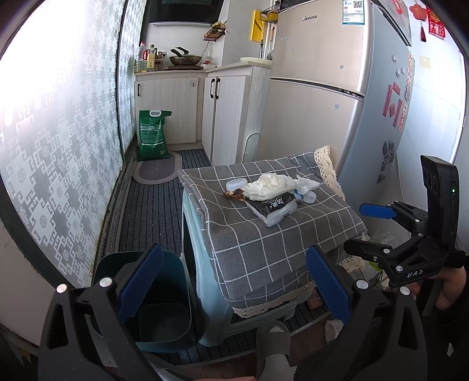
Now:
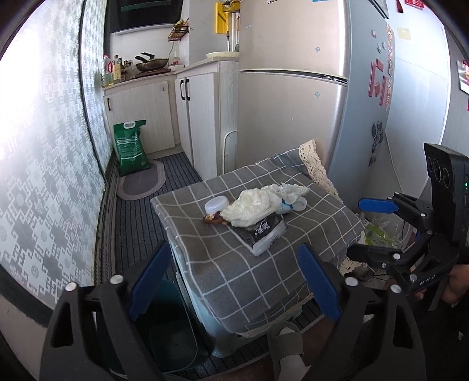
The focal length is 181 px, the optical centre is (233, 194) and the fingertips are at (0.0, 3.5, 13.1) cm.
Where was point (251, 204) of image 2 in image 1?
[269, 184]
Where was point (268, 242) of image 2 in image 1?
[280, 215]
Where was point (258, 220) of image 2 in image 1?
[273, 196]
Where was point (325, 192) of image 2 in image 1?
[333, 193]
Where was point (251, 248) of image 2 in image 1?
[266, 217]
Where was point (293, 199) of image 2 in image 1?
[304, 191]
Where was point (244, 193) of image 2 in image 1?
[263, 175]
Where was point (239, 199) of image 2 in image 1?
[259, 179]
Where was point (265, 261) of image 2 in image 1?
[275, 234]
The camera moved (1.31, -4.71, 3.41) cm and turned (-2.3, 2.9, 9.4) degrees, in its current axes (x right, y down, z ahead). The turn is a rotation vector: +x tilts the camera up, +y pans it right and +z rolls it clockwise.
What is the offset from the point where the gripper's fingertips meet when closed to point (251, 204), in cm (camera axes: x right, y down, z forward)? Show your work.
In image 1: (269, 184)
Lens distortion: small
Without the rotation = (269, 184) rotated by (2.3, -2.9, -9.4) degrees = (257, 172)
Disparity in y = 172 − 204 = -32 px
Pixels from centre = 172 − 194 = -22 px
Depth = (focal length × move down − pixels from centre × move ahead) / disparity = (181 × (-4.71) − (-22) × 3.41) / (-32) = (-852.51 − (-75.02)) / (-32) = -777.49 / (-32) = 24.3 cm
Right of the camera = (x − centre x) × depth / focal length = (251 − 233) × 24.3 / 181 = 2.4 cm
Down from the camera = (y − centre y) × depth / focal length = (204 − 194) × 24.3 / 181 = 1.3 cm
Offset = (right, down, depth) − fingertips = (2.4, 1.3, 24.3) − (0.0, 3.5, 13.1) = (2.4, -2.2, 11.2) cm
Would closing now pinch that exact spot? no
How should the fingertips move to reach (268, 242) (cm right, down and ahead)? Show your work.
In image 1: (280, 215)
Lens distortion: small
Without the rotation = (280, 215) rotated by (2.3, -2.9, -9.4) degrees = (272, 200)
Disparity in y = 200 − 242 = -42 px
Pixels from centre = 200 − 194 = 6 px
Depth = (focal length × move down − pixels from centre × move ahead) / disparity = (181 × (-4.71) − 6 × 3.41) / (-42) = (-852.51 − 20.46) / (-42) = -872.97 / (-42) = 20.8 cm
Right of the camera ≈ 4.2 cm
Down from the camera ≈ 5.7 cm
Offset = (right, down, depth) − fingertips = (4.2, 5.7, 20.8) − (0.0, 3.5, 13.1) = (4.2, 2.2, 7.7) cm
Would closing now pinch that exact spot? no
